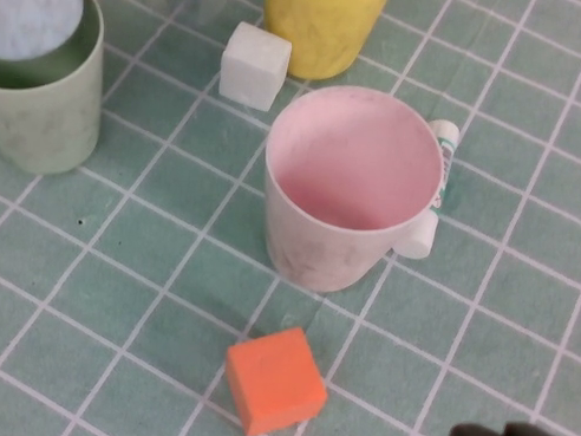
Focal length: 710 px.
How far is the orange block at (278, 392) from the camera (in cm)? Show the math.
True span ≈ 4.7 cm
Edges: (262, 336), (289, 426)
Span in pixels = √((289 - 262)² + (426 - 336)²) = 94 px
Distance = focal length × true span / span in pixels = 710 × 4.7 / 94 = 35.5 cm
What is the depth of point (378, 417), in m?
0.362
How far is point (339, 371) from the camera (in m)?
0.371
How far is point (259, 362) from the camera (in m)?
0.330
